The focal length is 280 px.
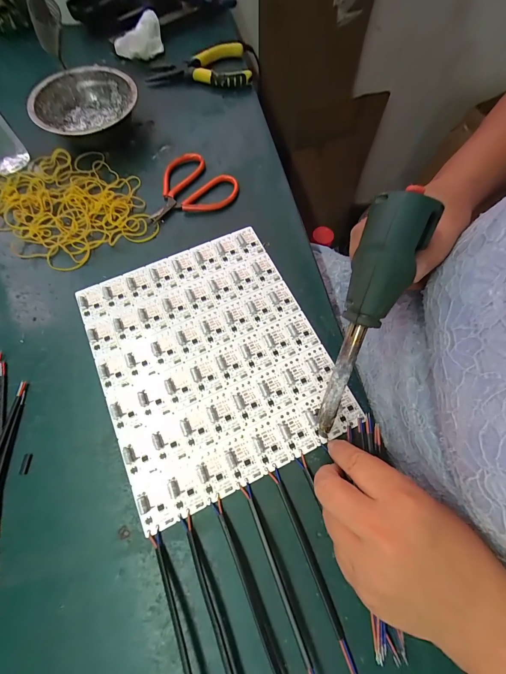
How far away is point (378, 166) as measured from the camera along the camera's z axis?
2.978 ft

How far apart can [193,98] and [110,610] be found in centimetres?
56.0

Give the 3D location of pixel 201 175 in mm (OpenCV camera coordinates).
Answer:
(-65, -204, 358)

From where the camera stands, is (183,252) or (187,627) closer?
(187,627)

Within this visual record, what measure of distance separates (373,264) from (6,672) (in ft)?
1.20

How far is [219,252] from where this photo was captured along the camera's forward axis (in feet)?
1.02

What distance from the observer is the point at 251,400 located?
257 mm

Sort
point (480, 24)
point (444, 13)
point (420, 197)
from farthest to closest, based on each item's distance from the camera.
point (480, 24)
point (444, 13)
point (420, 197)

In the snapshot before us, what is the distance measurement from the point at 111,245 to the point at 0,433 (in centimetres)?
20.9

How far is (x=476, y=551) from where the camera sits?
16.1 cm

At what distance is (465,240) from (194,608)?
1.069 ft

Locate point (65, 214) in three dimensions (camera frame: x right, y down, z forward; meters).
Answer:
(-0.217, -0.142, 0.327)

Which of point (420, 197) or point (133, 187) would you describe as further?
point (133, 187)

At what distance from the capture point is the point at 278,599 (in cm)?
20.7

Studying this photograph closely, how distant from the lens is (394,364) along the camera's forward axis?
258 millimetres

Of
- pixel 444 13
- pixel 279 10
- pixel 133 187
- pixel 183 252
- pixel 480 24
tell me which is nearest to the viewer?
pixel 183 252

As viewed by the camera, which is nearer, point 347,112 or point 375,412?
point 375,412

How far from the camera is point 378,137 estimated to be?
799 mm

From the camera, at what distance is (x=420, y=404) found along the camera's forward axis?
23.5 centimetres

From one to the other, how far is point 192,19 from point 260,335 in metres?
0.48

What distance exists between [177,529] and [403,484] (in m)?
0.17

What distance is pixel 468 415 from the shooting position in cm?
16.9

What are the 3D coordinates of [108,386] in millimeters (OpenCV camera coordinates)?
(-133, 46, 261)
